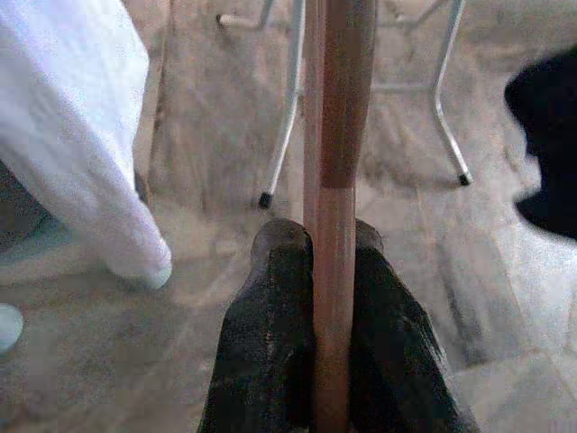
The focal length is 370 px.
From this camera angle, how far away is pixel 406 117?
963 mm

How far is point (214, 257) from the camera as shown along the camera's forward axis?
732 millimetres

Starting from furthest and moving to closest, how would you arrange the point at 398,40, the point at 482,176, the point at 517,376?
the point at 398,40, the point at 482,176, the point at 517,376

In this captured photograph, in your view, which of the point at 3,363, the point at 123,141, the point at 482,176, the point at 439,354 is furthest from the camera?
the point at 482,176

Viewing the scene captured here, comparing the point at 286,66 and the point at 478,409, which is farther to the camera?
the point at 286,66

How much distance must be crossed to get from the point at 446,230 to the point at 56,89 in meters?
0.81

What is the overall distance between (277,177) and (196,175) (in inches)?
7.05

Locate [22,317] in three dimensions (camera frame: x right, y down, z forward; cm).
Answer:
(-47.3, 17.6, 63.7)

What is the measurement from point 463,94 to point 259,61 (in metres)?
0.59

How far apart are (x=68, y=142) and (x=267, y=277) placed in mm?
215

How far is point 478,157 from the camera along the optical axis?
947mm

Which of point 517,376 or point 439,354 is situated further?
point 517,376

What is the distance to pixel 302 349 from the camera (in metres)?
0.06

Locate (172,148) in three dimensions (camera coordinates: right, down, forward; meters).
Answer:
(-0.270, -0.154, 0.824)

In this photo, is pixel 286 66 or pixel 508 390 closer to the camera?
pixel 508 390

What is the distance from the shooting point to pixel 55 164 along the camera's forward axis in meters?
0.23

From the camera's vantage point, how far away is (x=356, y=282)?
0.215 ft

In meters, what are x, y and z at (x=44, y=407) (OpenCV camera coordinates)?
(-0.404, 0.311, 0.593)

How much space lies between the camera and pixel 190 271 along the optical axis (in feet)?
2.34

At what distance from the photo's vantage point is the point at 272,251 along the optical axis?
7.2 cm

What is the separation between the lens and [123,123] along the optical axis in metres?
0.30

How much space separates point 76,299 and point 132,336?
0.417 feet
